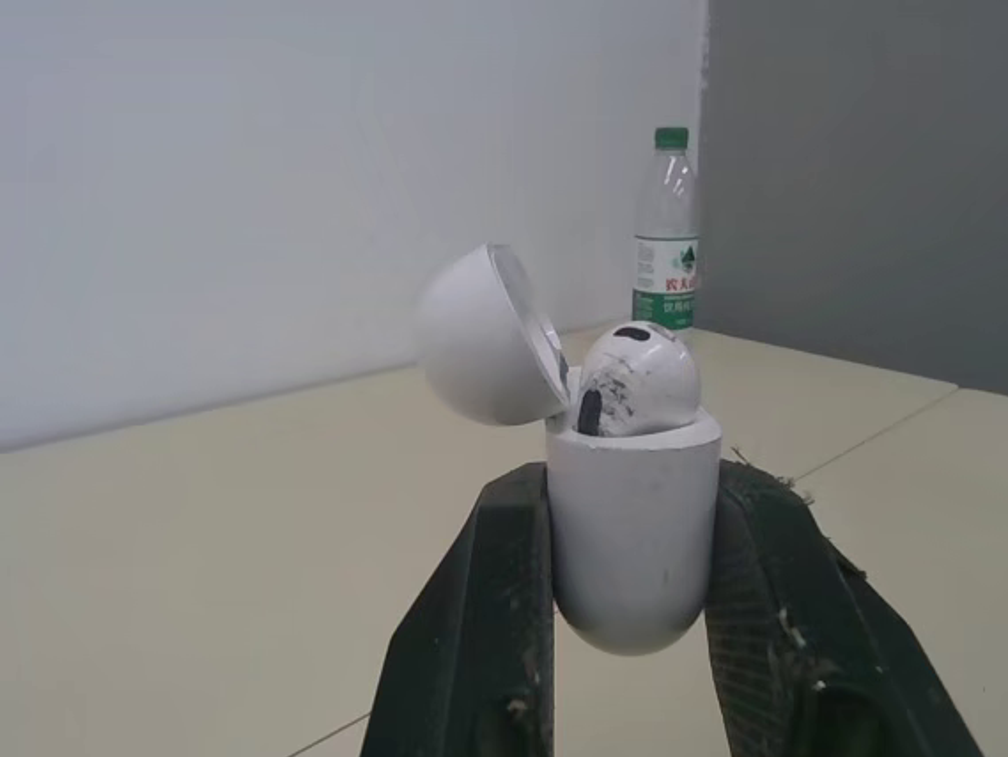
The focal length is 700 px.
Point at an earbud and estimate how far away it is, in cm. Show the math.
Pixel: (640, 382)
Edge pixels: (580, 379), (698, 379)
Size in the image = 698 − 580 = 118 px
Real size ≈ 1.3 cm
Depth = focal length × real size ÷ size in the image = 700 × 1.3 ÷ 118 = 7.7 cm
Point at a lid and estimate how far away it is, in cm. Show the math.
Pixel: (489, 355)
Edge pixels: (448, 268), (525, 422)
Size in the image = √((525 − 448)² + (422 − 268)²) = 172 px
Real size ≈ 1.9 cm
Depth = focal length × real size ÷ size in the image = 700 × 1.9 ÷ 172 = 7.7 cm
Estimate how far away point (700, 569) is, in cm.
8.1
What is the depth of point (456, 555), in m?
0.071
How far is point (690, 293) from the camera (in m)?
0.713
